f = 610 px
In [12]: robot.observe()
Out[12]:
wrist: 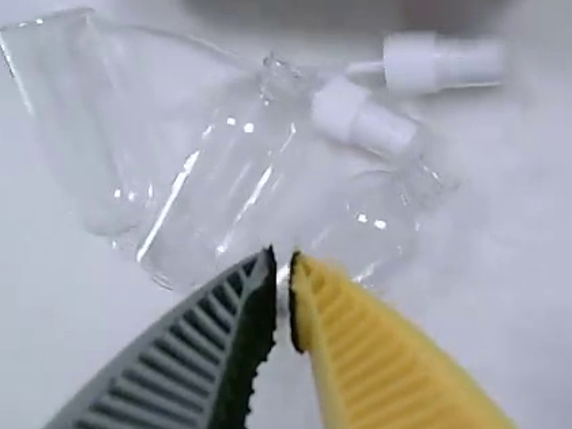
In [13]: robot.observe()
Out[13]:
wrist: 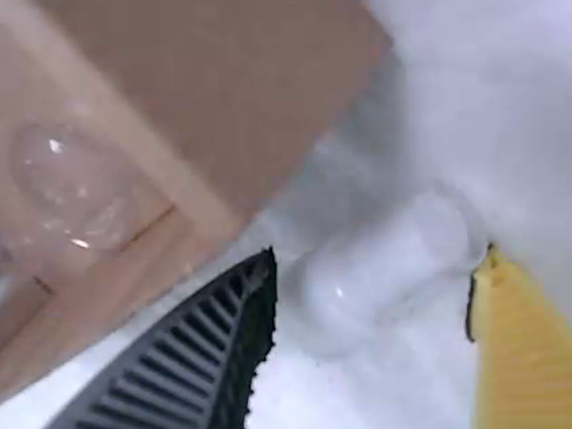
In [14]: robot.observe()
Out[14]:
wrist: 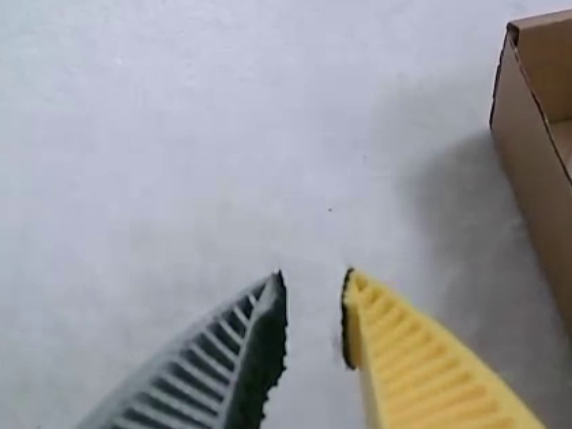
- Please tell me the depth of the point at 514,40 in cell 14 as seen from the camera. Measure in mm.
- 183 mm.
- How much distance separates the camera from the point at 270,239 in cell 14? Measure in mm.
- 212 mm.
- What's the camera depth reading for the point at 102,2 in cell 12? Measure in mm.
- 275 mm.
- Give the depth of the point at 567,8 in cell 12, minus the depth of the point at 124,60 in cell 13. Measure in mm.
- 135 mm.
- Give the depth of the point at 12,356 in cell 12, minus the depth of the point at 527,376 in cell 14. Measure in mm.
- 207 mm.
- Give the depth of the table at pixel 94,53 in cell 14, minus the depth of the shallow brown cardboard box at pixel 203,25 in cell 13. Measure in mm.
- 193 mm.
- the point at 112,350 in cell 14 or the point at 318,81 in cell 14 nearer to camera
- The point at 112,350 in cell 14.
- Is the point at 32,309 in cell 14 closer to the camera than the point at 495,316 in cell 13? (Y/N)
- N.
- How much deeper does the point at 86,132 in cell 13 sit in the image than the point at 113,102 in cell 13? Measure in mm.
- 91 mm.
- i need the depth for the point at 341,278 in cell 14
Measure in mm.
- 201 mm.
